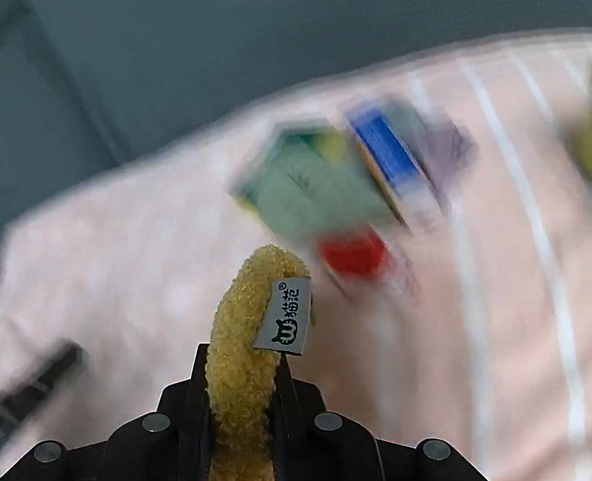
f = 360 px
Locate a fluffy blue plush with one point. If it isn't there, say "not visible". not visible
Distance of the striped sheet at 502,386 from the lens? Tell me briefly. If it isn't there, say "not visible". 159 millimeters or so.
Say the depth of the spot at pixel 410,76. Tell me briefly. It's roughly 316 millimeters from the lens.
